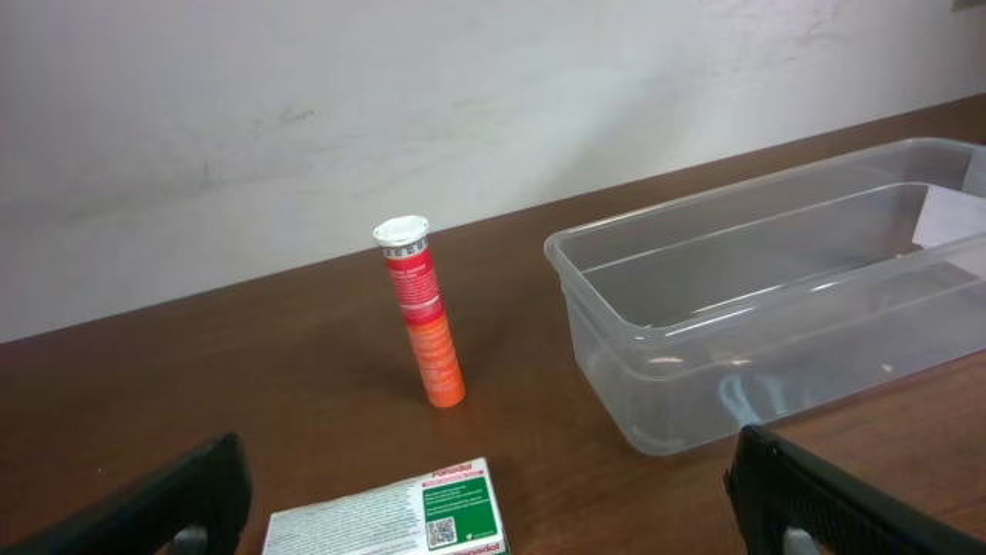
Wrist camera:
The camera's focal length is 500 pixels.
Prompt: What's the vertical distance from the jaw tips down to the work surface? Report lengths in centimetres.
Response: 17.4

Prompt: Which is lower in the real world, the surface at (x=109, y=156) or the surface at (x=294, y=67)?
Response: surface at (x=109, y=156)

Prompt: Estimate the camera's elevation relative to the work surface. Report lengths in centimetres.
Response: 24.9

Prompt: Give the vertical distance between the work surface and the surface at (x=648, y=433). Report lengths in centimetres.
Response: 2.4

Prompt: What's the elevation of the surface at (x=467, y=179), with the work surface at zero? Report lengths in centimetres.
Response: 5.5

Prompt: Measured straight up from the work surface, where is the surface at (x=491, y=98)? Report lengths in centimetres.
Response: 14.4

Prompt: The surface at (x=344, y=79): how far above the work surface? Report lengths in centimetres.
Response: 19.8

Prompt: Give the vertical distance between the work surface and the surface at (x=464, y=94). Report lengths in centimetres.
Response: 15.5

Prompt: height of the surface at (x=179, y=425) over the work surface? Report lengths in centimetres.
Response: 0.0

